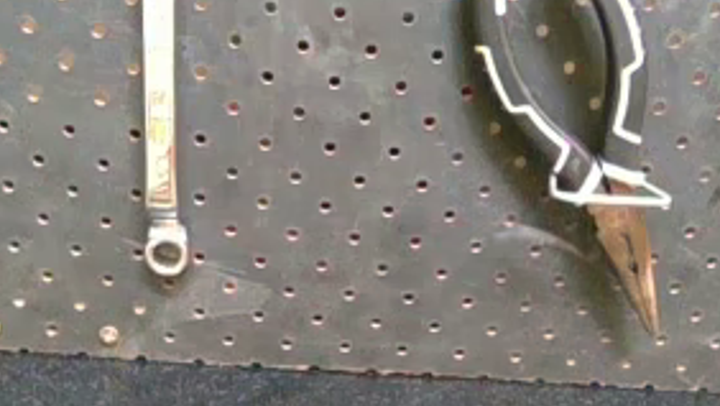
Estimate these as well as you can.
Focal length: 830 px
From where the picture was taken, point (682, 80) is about 33.4 cm away.
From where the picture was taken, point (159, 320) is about 36.6 cm away.
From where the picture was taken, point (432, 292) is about 36.6 cm away.
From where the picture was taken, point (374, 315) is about 36.9 cm away.
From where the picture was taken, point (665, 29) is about 32.7 cm away.
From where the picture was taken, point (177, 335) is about 36.9 cm away.
